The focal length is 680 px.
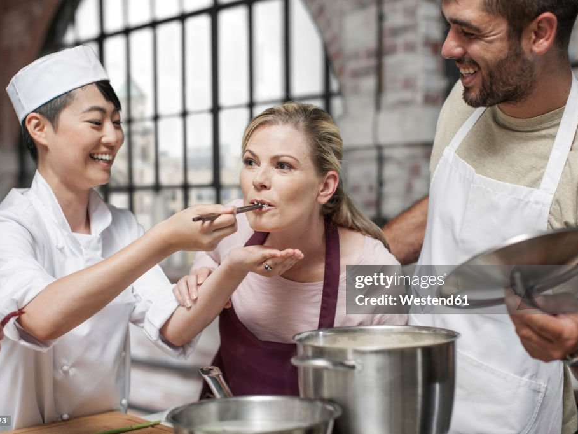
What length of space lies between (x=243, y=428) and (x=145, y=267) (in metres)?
0.48

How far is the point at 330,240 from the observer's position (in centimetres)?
166

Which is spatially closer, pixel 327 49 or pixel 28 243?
pixel 28 243

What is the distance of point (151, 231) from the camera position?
1.32 m

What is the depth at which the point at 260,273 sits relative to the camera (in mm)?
1396

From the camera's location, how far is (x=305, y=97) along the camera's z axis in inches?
180

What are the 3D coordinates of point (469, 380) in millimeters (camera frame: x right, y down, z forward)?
(410, 370, 1535)

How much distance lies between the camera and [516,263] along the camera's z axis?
953 mm

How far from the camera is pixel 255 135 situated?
1.57m

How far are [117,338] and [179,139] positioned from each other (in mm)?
4072

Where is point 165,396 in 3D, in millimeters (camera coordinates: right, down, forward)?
(-806, 1167, 4379)

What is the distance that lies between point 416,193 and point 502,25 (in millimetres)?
2204

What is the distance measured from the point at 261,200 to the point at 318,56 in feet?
10.5

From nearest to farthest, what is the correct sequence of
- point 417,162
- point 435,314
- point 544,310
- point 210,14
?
1. point 544,310
2. point 435,314
3. point 417,162
4. point 210,14

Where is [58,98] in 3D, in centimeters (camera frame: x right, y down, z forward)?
(-54, -28, 159)

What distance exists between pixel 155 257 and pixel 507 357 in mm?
793

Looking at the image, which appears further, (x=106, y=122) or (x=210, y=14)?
(x=210, y=14)

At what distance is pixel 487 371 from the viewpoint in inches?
59.5

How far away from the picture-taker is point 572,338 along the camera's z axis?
1.12 metres

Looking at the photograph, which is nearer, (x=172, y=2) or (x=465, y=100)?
(x=465, y=100)

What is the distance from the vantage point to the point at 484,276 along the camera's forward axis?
3.22 feet

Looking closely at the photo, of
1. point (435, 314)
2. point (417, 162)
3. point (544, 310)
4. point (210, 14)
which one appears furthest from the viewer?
point (210, 14)

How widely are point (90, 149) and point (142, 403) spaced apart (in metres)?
3.11
